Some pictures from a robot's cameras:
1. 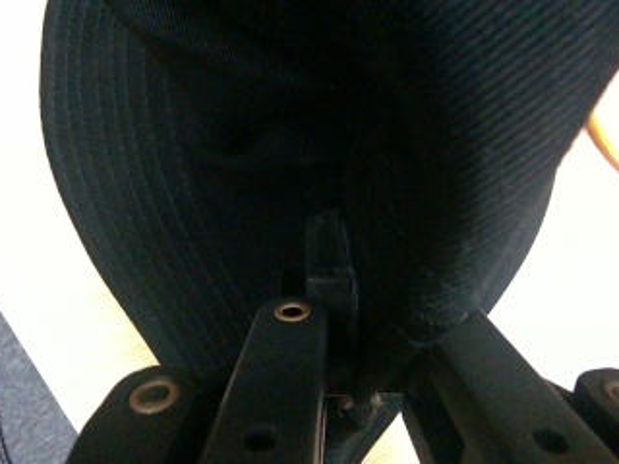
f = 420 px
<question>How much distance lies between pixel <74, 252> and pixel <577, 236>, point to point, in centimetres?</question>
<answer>roughly 26.4 cm</answer>
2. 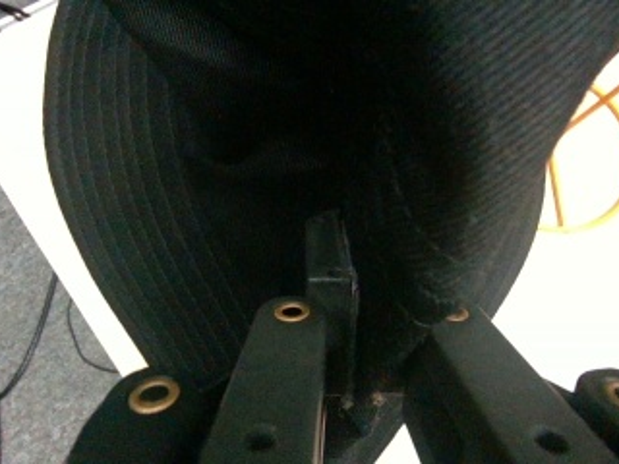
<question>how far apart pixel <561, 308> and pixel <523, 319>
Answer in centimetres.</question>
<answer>My estimate is 3.4 cm.</answer>
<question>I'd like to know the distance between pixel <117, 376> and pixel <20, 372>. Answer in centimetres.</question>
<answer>They're about 20.5 cm apart.</answer>
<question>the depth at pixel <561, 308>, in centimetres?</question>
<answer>Its depth is about 32.9 cm.</answer>
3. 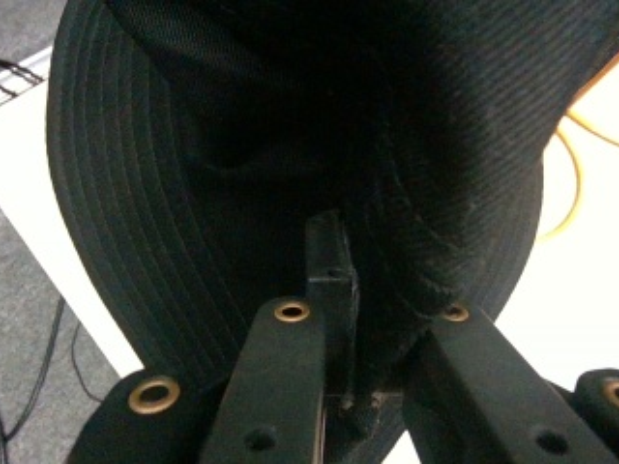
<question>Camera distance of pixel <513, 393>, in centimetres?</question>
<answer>5.8 cm, roughly.</answer>
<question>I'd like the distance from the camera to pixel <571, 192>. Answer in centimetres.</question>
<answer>It's about 40.8 cm away.</answer>
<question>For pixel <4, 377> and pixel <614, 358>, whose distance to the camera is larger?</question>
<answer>Farther: pixel <4, 377></answer>
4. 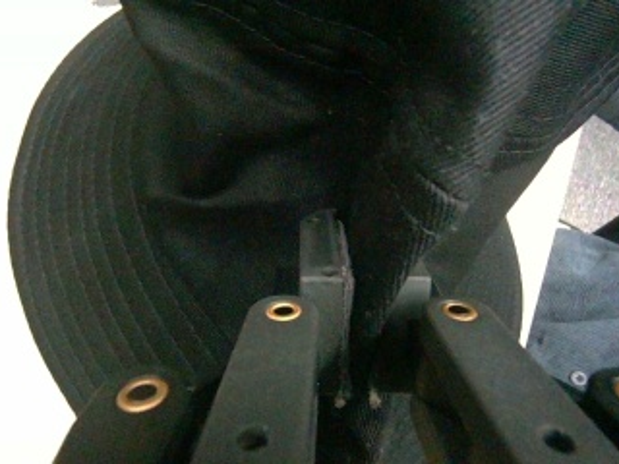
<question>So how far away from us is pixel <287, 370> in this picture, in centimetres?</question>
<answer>I'd say 6.1 cm.</answer>
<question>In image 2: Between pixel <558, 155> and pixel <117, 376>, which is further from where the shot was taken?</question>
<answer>The more distant is pixel <117, 376>.</answer>
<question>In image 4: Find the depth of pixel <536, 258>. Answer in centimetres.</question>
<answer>The camera is 40.2 cm from pixel <536, 258>.</answer>
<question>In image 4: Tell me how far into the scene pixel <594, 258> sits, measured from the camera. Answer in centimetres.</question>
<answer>Estimated at 46.5 cm.</answer>
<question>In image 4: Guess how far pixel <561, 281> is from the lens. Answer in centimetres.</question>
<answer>44.2 cm or so.</answer>
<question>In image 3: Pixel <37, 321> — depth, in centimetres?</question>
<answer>Maybe 96.2 cm.</answer>
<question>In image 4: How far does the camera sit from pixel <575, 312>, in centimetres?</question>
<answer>Approximately 43.6 cm.</answer>
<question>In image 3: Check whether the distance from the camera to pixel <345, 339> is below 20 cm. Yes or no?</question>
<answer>yes</answer>
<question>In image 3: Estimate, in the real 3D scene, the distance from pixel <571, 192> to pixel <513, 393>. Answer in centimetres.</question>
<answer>Close to 42.3 cm.</answer>
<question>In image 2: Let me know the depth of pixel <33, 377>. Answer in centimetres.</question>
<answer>That's 88.9 cm.</answer>
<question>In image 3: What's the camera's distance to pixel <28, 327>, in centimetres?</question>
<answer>Somewhere near 95.7 cm.</answer>
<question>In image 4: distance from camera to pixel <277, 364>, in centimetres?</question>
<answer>Roughly 6.2 cm.</answer>
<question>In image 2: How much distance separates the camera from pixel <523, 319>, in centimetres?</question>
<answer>I'd say 32.5 cm.</answer>
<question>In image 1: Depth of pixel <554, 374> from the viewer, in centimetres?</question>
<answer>About 22.0 cm from the camera.</answer>
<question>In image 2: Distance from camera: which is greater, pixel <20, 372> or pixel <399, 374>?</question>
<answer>Pixel <20, 372> is the more distant one.</answer>
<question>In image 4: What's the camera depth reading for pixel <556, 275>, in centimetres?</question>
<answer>I'd say 44.4 cm.</answer>
